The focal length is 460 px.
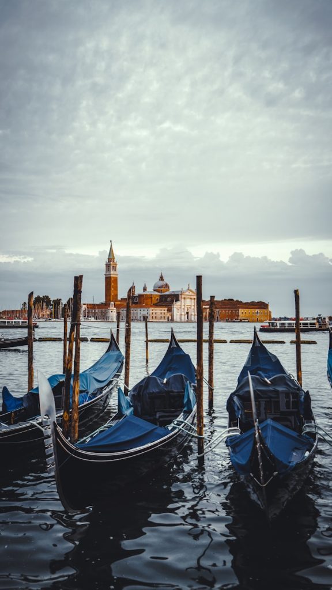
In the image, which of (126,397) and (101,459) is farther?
(126,397)

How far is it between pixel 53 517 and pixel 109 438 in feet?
3.69

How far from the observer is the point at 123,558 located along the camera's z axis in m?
4.55

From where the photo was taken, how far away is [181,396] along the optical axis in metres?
8.91

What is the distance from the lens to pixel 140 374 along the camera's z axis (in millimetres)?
19000

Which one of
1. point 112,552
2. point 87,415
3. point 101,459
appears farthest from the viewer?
point 87,415

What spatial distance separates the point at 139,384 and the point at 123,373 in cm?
1076

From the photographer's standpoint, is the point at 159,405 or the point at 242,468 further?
the point at 159,405

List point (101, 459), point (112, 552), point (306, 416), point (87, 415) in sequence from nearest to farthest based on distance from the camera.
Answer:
point (112, 552) → point (101, 459) → point (306, 416) → point (87, 415)

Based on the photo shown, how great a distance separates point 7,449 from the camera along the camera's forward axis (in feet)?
24.1

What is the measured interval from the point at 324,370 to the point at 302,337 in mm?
34913

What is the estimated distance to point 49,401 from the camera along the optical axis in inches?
187

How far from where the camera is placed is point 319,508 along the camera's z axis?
565 centimetres

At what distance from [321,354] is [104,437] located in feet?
84.3

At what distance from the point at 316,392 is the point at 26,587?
11940 millimetres

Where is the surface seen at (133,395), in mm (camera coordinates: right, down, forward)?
(-612, 1891, 8625)

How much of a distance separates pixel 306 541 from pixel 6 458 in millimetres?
4786

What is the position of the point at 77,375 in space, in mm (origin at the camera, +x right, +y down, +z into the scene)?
(-1506, 1378, 7809)

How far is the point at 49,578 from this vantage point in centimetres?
422

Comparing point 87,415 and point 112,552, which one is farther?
point 87,415

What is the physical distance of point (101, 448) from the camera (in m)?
5.71

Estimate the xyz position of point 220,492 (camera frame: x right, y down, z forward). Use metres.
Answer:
(0.75, 2.72, 6.32)

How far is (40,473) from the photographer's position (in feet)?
22.9
